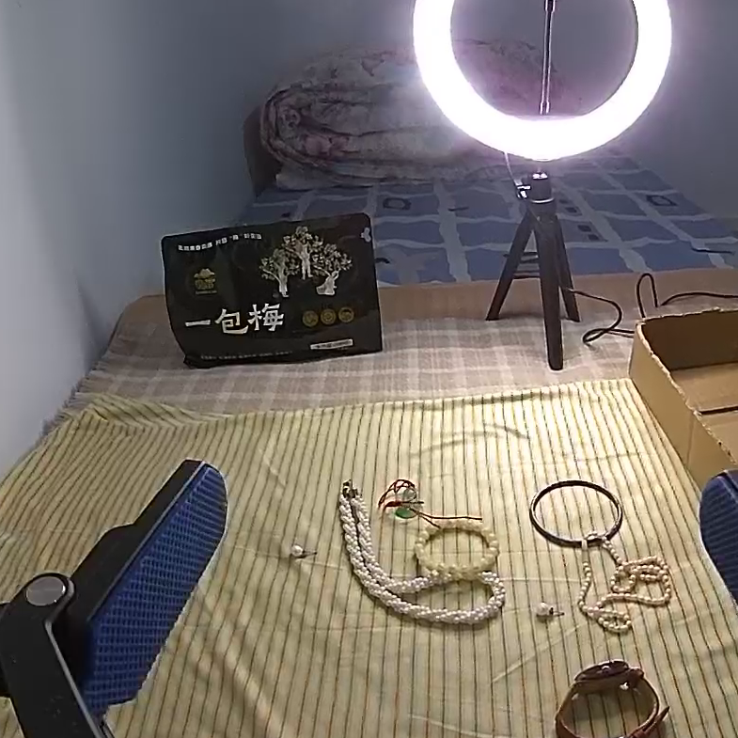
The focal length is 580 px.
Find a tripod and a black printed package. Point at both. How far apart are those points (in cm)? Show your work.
Tripod: at (540, 211), depth ≈ 60.2 cm
Black printed package: at (263, 291), depth ≈ 60.2 cm
Offset in the image plane ≈ 30.8 cm
Depth offset = 60.2 - 60.2 = 0.0 cm
Straight-line distance = sqrt(offset in the image plane^2 + depth offset^2) = sqrt(30.8^2 + 0.0^2) = 30.8 cm
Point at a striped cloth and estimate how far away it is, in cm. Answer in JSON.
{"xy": [300, 729], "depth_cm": 26.0}
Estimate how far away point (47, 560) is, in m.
0.338
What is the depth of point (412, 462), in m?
0.477
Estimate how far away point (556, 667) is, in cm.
30.0
